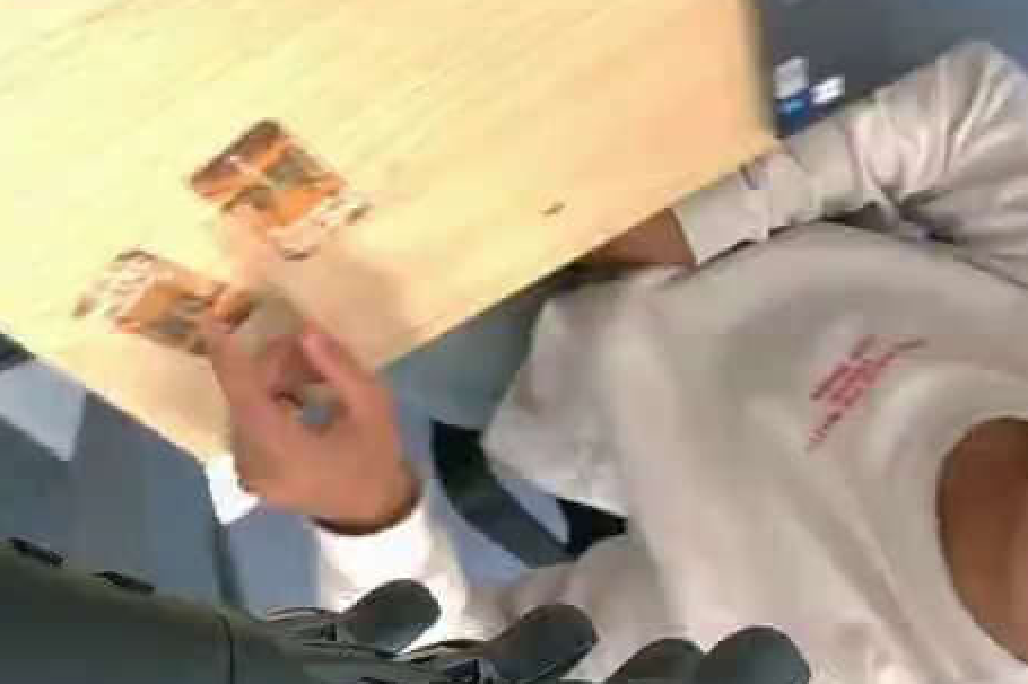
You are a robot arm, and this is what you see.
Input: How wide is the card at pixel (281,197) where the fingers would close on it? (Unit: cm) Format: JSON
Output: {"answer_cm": 5.5}
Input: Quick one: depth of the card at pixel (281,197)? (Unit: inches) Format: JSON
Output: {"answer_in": 19.7}
